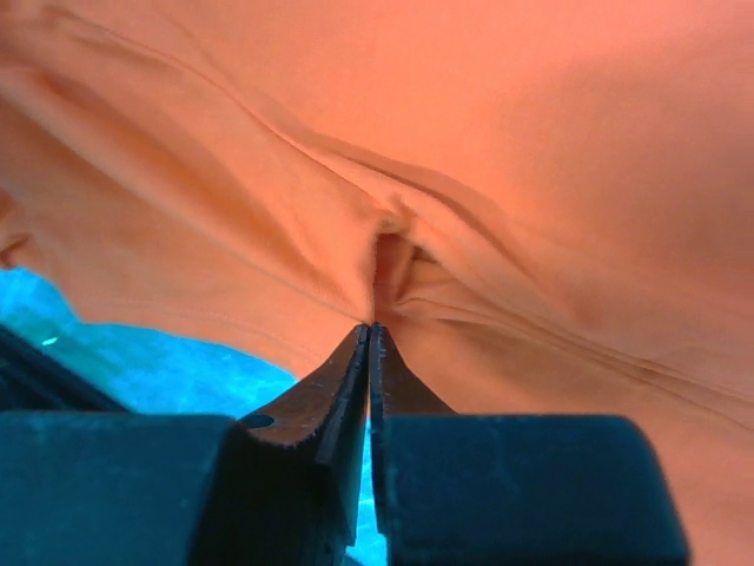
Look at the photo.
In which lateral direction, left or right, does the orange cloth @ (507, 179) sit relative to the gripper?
Going by the photo, right.
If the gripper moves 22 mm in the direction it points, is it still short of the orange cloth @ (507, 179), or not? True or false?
True.
